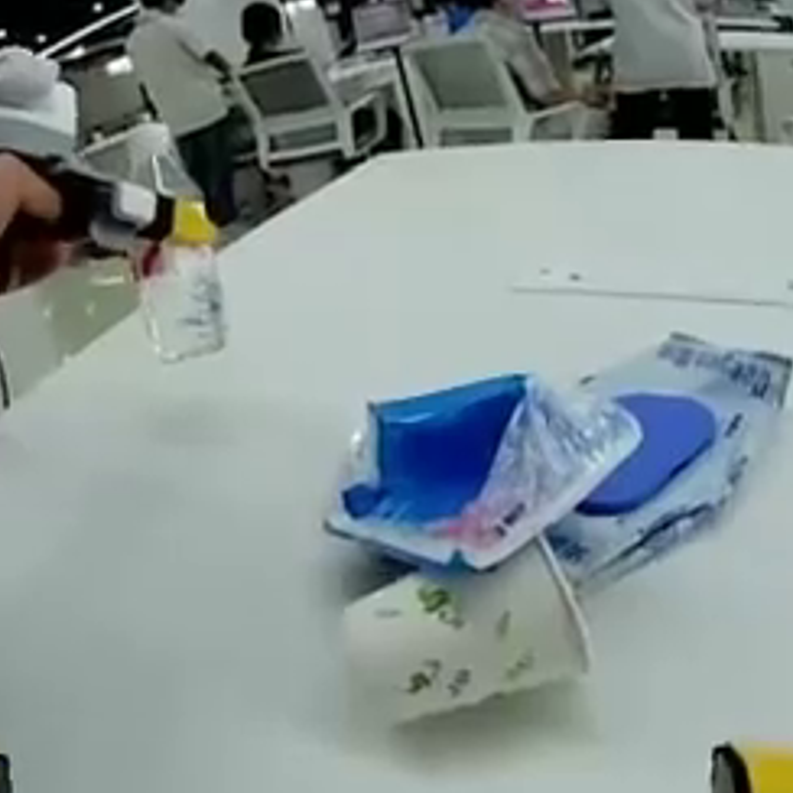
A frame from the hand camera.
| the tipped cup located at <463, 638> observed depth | 23.5 cm |
